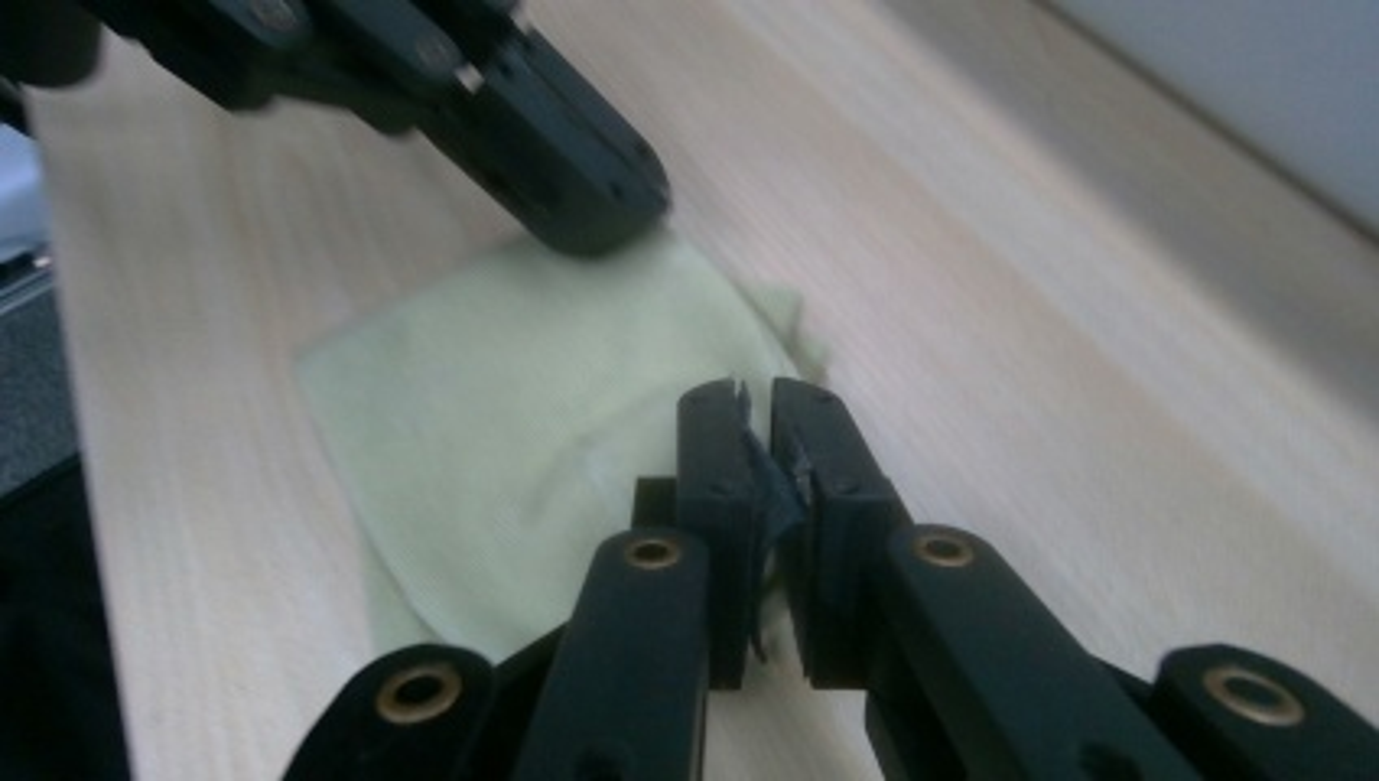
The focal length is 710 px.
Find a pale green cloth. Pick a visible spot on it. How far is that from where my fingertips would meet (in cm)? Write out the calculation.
Where the fingertips would meet: pixel (744, 431), depth ~ 11.2 cm
Pale green cloth: pixel (489, 398), depth ~ 15.0 cm
Ahead = object depth - fingertip depth = 15.0 - 11.2 = 3.8 cm
Right of the fingertips ~ -5.1 cm
Down from the fingertips ~ -0.5 cm
Straight-line distance = sqrt(ahead**2 + right**2 + down**2) = sqrt(3.8**2 + (-5.1)**2 + (-0.5)**2) = 6.4 cm
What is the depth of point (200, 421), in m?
0.158
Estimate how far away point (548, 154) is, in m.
0.124
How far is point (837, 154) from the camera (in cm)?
16.8
